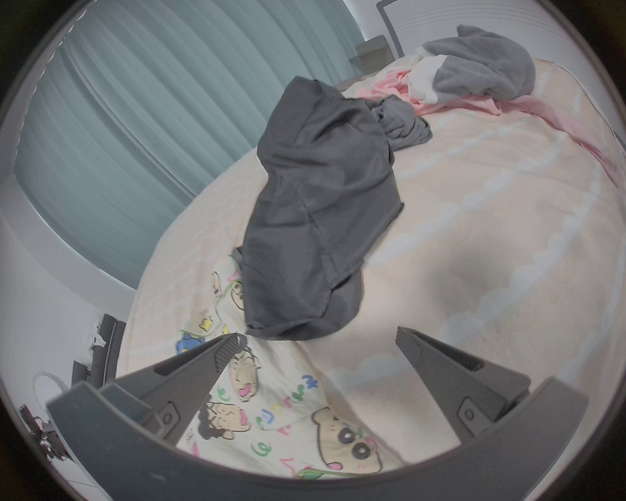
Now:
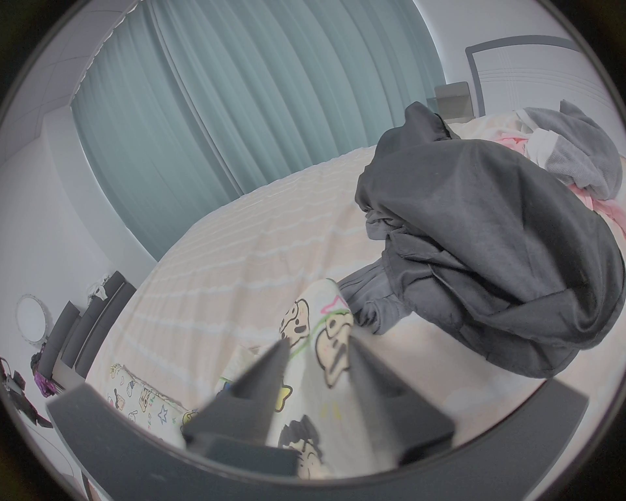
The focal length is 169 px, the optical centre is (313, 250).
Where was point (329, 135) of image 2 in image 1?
[260, 118]
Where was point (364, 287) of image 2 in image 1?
[264, 223]
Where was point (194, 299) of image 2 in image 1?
[172, 291]
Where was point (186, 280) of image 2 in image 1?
[163, 283]
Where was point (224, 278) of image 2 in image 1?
[189, 264]
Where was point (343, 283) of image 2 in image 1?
[254, 227]
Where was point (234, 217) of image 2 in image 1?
[190, 219]
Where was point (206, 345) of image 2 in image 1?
[184, 311]
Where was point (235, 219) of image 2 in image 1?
[191, 220]
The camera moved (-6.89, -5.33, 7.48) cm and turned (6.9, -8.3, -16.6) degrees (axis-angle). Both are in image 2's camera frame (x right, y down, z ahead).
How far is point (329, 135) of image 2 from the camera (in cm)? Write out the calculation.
Same point in image 1: (260, 118)
Lens distortion: too large to triangulate
Depth by eye ≈ 97.8 cm
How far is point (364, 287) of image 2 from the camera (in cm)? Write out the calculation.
Same point in image 1: (264, 223)
Lens distortion: small
Corrected for the turn = (264, 223) rotated by (-6.9, 8.3, 16.6) degrees = (296, 235)
Disparity in x = 296 - 364 = -68 px
Pixels from centre = 296 - 313 = -17 px
Depth = (focal length · move right - pixels from centre · move ahead) / disparity = (169 · (-6.89) - (-17) · 7.48) / (-68) = (-1164.41 - (-127.16)) / (-68) = -1037.25 / (-68) = 15.3 cm
